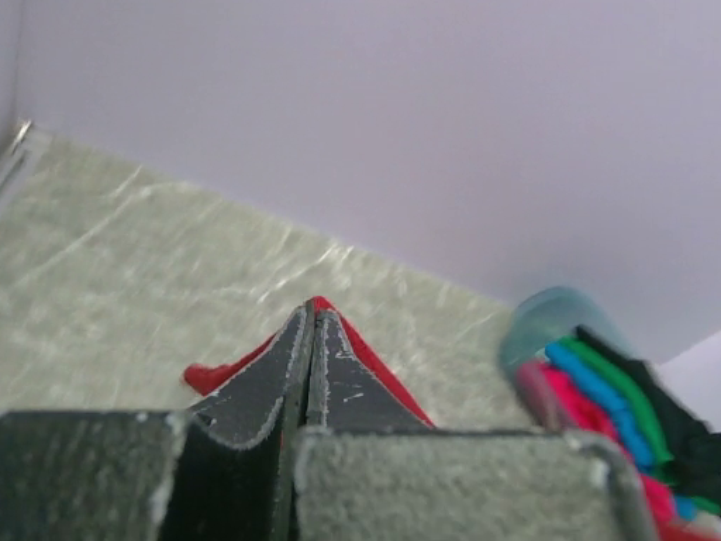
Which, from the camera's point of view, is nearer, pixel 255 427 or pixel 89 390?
pixel 255 427

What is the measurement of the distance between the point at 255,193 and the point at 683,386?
0.86 m

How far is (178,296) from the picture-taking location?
26.20 inches

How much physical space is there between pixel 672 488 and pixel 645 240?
1.170ft

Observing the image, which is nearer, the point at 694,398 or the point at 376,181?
the point at 376,181

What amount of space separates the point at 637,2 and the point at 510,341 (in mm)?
489

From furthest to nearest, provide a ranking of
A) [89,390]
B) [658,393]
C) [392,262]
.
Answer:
[392,262], [658,393], [89,390]

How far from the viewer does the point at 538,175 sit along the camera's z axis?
2.544ft

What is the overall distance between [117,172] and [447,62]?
17.93 inches

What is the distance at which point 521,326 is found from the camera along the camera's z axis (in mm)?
847

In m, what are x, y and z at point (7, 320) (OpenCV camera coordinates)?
(-0.363, 0.052, 0.551)

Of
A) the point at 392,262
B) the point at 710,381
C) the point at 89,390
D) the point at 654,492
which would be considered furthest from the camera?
the point at 710,381

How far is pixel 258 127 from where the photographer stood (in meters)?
0.72

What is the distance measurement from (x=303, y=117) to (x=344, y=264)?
0.23 metres

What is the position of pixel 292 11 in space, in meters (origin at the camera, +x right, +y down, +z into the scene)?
(-0.078, -0.294, 0.614)

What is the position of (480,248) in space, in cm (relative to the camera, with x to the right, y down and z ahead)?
(19.0, -3.5, 88.0)

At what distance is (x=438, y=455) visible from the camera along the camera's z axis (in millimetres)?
33

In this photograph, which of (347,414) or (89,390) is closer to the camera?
(347,414)

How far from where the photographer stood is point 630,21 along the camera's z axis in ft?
2.03

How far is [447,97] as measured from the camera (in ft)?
2.27

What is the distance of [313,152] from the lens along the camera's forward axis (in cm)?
75.1

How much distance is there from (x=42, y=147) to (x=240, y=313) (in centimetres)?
34.3

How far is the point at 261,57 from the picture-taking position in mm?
652
